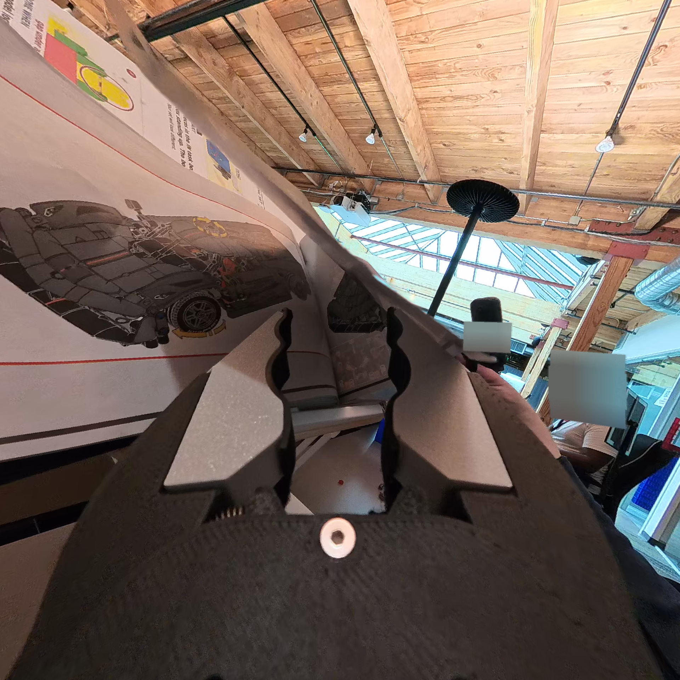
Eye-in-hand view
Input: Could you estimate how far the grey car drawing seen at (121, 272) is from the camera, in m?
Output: roughly 0.141 meters
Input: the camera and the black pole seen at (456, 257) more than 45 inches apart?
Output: yes
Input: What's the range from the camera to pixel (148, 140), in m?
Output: roughly 0.207 meters
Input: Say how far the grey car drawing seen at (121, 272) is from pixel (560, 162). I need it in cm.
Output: roughly 442.5 centimeters
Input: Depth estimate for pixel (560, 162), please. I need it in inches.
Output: roughly 125.1 inches
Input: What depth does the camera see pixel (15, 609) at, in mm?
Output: roughly 183 millimeters
